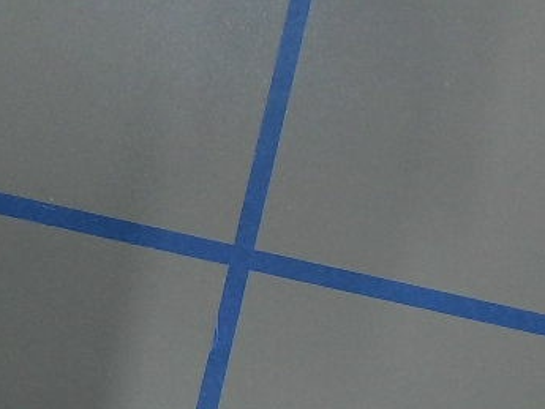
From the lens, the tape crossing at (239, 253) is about 35 cm away.
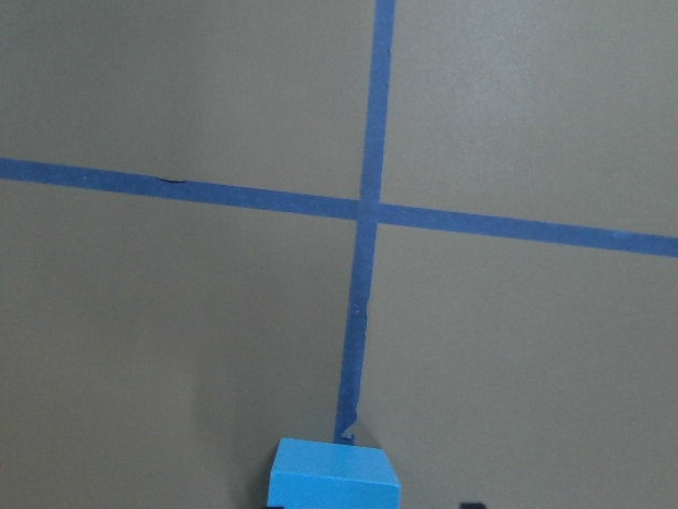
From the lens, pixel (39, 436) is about 23 cm away.
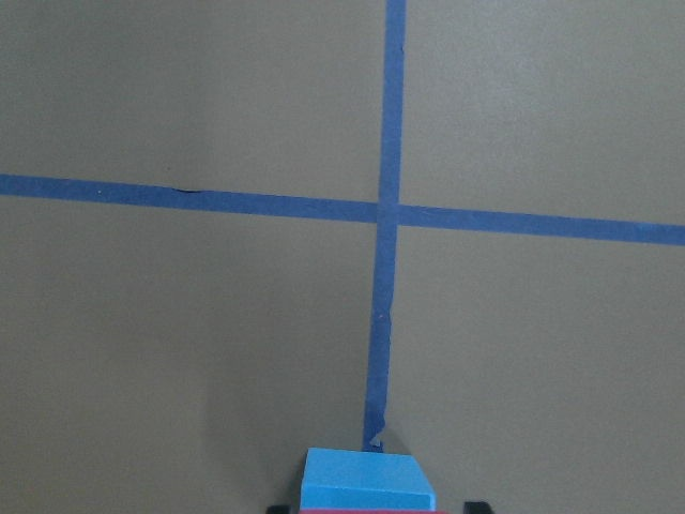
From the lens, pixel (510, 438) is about 23 cm away.
